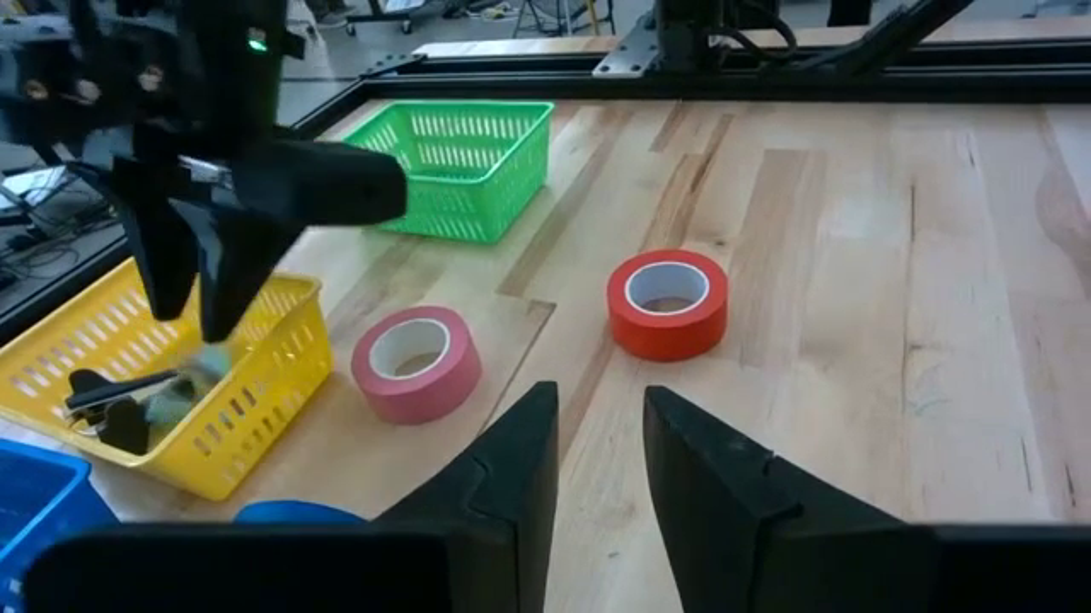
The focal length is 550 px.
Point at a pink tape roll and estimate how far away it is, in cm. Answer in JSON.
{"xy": [427, 331], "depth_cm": 29.8}
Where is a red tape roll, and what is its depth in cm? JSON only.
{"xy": [665, 274], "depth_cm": 29.6}
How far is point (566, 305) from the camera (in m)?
0.320
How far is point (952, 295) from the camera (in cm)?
27.8
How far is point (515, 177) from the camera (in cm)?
37.3
